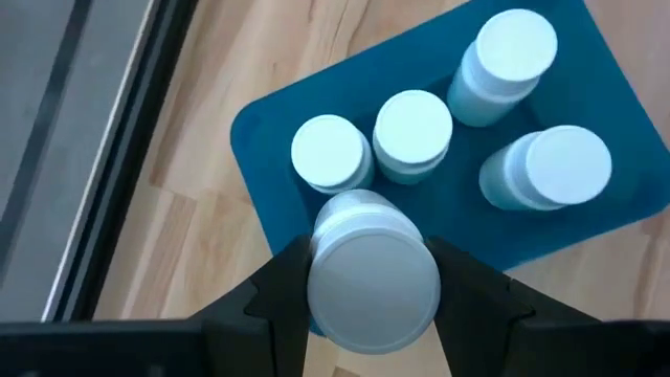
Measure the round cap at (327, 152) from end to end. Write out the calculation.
True size ≈ 3.5 cm
Edges: (327, 115), (327, 186)
Apparent size = 186 - 115 = 71 px
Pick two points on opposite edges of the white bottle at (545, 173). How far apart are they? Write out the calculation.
True size ≈ 3.5 cm
Edges: (536, 132), (554, 208)
Apparent size = sqrt((554 - 536)^2 + (208 - 132)^2) = 78 px
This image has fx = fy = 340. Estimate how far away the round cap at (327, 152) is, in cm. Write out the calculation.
Distance from the camera = focal length * true size / apparent size = 340 * 3.5 / 71 = 16.8 cm
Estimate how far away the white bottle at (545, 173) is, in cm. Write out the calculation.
Distance from the camera = focal length * true size / apparent size = 340 * 3.5 / 78 = 15.3 cm
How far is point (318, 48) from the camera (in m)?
0.247
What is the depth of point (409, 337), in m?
0.087
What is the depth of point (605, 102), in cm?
16.4
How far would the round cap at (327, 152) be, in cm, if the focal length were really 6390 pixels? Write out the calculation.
Distance from the camera = focal length * true size / apparent size = 6390 * 3.5 / 71 = 315.0 cm
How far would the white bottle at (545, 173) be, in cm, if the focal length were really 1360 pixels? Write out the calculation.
Distance from the camera = focal length * true size / apparent size = 1360 * 3.5 / 78 = 61.0 cm
